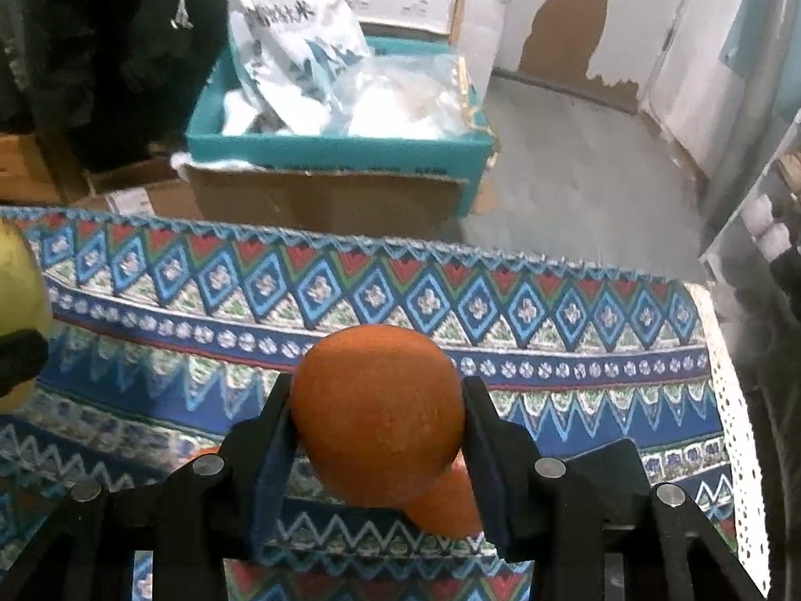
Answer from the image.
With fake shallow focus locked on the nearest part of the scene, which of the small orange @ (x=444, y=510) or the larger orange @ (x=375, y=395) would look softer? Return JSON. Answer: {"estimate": "the small orange"}
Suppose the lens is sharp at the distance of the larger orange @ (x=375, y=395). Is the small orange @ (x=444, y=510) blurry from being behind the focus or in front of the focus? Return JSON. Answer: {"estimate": "behind the focus"}
